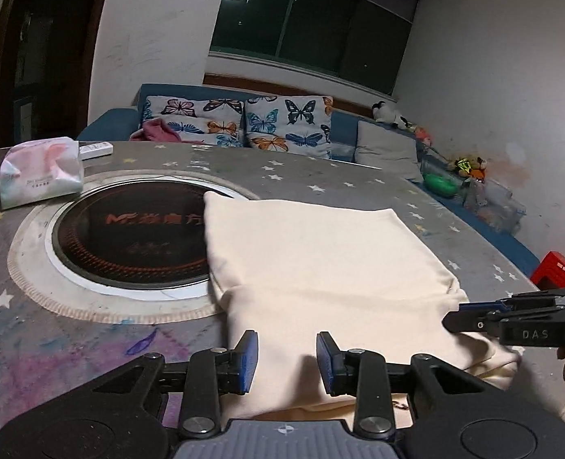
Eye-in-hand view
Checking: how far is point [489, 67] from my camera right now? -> Approximately 182 cm
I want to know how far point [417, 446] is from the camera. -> Approximately 4 cm
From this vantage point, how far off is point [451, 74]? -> Approximately 223 cm
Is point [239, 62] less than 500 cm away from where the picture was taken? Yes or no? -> Yes
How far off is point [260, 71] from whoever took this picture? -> Approximately 231 cm
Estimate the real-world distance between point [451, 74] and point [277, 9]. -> Approximately 168 cm
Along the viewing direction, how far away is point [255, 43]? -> Approximately 238 cm
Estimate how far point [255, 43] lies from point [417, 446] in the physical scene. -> Approximately 293 cm
